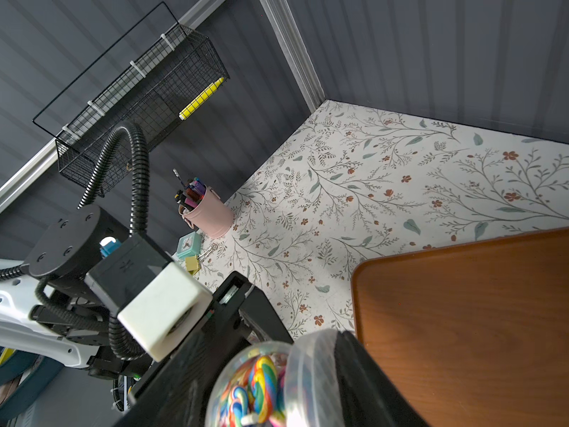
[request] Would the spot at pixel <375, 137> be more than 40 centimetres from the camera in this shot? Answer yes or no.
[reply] yes
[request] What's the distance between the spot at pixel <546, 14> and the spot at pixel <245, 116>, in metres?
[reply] 0.60 metres
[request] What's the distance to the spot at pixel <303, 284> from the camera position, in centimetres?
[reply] 45 centimetres
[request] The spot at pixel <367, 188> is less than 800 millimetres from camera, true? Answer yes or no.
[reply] yes
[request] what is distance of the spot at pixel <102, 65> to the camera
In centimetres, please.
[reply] 49 centimetres
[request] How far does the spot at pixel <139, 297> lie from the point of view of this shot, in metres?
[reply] 0.10 metres
